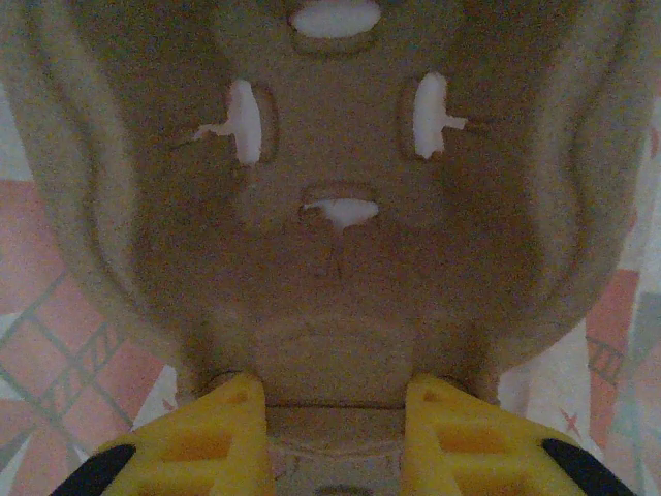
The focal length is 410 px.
Operator: How far does the camera sit from pixel [288, 466]?
Robot: 90 mm
Operator: In this picture, how far from the camera is pixel [431, 397]?
Robot: 80 mm
Operator: Depth of pixel [392, 167] from the viewer?
Robot: 108 mm
